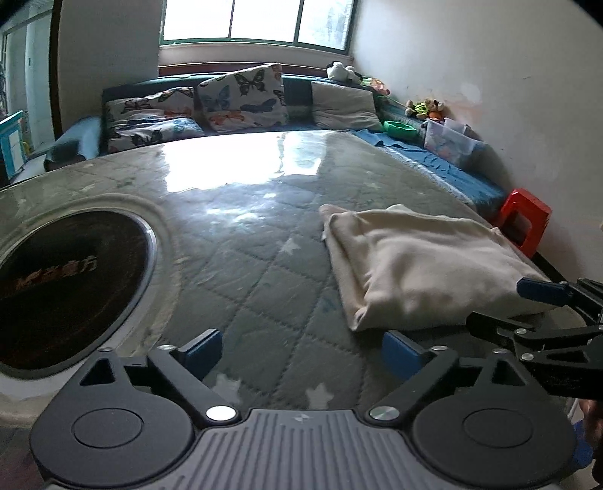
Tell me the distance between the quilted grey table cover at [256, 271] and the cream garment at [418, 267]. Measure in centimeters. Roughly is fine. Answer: Approximately 14 cm
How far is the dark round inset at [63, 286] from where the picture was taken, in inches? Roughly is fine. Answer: Approximately 7 in
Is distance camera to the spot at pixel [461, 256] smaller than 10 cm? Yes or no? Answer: No
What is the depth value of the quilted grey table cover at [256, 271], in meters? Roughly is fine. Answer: Approximately 0.24 m
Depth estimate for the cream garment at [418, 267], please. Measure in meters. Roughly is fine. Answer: Approximately 0.24 m
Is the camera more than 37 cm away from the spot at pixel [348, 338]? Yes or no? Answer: No
